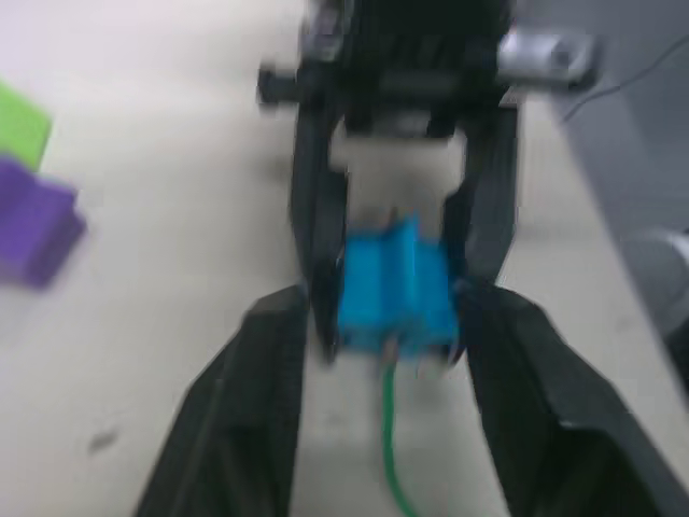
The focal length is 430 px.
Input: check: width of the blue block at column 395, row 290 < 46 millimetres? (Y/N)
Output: Y
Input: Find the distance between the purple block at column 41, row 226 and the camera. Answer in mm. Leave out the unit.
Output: 123
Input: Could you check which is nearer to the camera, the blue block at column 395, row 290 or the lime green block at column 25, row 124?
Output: blue block
